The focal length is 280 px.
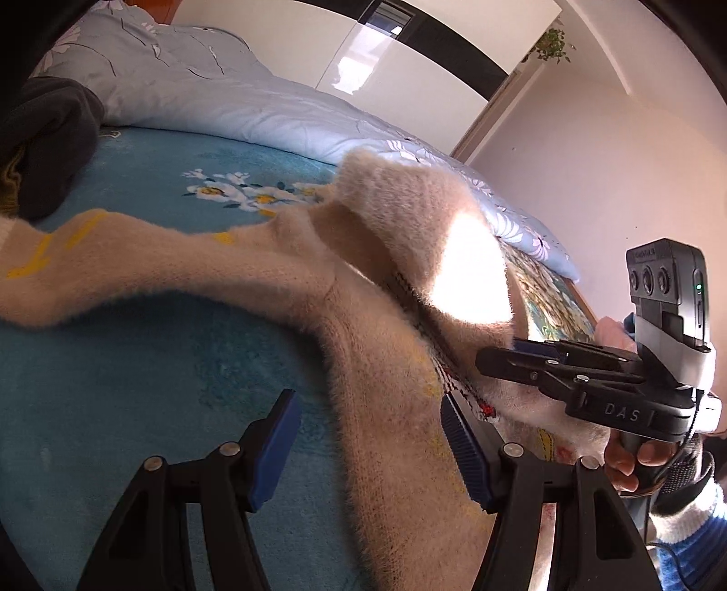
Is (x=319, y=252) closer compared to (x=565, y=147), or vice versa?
(x=319, y=252)

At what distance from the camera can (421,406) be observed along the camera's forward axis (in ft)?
0.518

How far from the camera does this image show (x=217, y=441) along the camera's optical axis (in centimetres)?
11.8

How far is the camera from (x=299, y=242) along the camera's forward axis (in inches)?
7.93

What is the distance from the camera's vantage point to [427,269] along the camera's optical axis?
0.173 meters

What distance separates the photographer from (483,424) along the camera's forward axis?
0.288 ft

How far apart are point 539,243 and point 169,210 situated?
0.904 meters

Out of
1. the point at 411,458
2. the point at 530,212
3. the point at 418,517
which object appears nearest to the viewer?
the point at 418,517

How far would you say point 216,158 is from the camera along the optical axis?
0.295m

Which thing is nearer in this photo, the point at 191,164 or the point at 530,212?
the point at 191,164

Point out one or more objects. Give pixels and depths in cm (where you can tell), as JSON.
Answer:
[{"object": "teal blanket", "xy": [136, 386], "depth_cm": 10.9}, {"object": "fuzzy cream sweater", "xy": [363, 318], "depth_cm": 16.6}, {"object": "dark garment", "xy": [50, 131]}]

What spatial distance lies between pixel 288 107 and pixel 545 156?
9.241ft

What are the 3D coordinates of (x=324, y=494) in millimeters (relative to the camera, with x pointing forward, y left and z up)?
(126, 23, -91)

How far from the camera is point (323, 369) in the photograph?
178 mm

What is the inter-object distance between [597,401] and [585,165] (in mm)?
2809

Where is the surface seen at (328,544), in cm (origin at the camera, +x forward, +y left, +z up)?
(10.7, 2.0, -11.3)

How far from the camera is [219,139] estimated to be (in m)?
0.332
